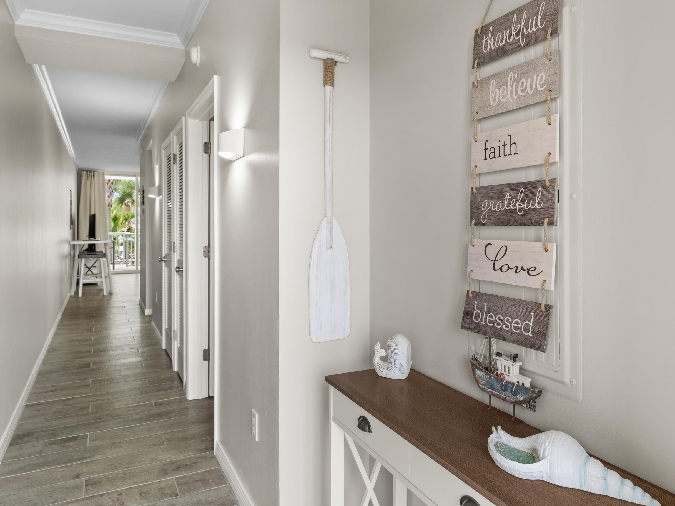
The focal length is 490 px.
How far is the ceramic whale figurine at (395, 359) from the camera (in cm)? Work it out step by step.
Endpoints: (394, 334), (394, 379)
Actual size ≈ 14.7 cm
Size in pixels = 379 - 334 = 45 px
Depth = focal length × actual size / size in pixels = 490 × 14.7 / 45 = 160.1 cm
